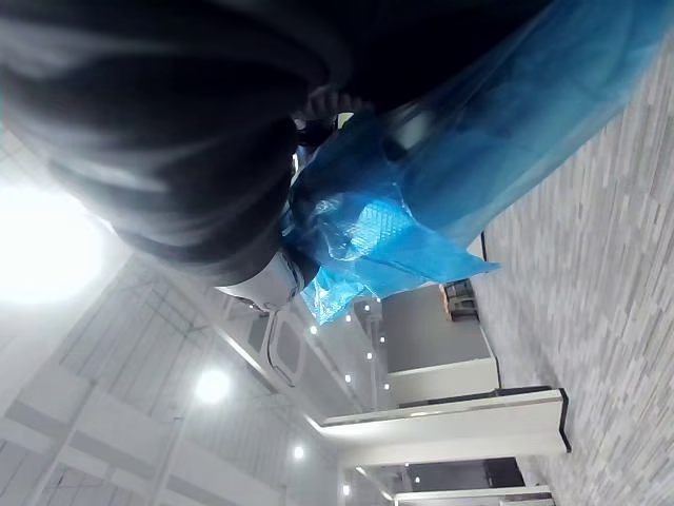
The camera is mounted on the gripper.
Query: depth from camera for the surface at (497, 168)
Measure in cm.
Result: about 7.5 cm
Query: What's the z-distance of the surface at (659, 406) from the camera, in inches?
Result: about 52.9 in
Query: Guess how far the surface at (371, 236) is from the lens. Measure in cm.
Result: about 8.5 cm
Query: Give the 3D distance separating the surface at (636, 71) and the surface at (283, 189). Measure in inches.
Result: about 3.0 in
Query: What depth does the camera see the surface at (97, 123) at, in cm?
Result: about 3.9 cm
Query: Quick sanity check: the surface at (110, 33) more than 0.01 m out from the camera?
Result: yes
